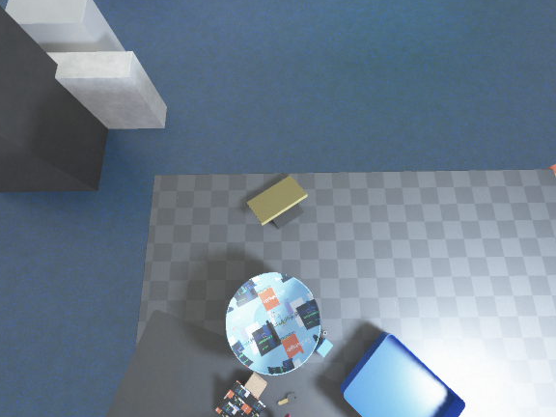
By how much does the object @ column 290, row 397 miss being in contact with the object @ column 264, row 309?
~7.7 centimetres
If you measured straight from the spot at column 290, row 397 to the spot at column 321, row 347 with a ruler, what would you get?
~14.3 centimetres
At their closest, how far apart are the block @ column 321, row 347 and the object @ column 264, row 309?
~2.6 centimetres
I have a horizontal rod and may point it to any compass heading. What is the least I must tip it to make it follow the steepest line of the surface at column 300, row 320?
~29 degrees
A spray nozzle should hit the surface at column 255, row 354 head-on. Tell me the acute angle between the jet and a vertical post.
~39 degrees
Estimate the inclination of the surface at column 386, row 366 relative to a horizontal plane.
~0 degrees
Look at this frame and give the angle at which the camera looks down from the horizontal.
~75 degrees
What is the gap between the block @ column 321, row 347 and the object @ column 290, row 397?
~10.9 centimetres
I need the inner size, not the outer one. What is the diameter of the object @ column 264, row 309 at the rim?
~23.0 centimetres
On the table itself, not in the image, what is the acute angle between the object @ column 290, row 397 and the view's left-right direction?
~18 degrees
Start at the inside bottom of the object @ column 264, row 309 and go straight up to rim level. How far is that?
~6.3 centimetres
